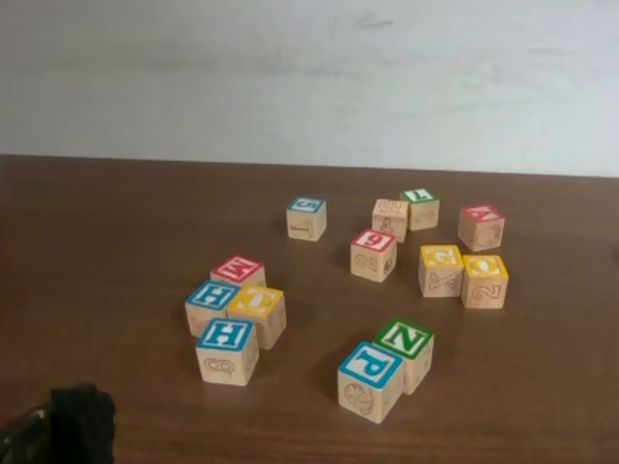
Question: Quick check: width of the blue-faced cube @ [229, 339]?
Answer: 3.8 cm

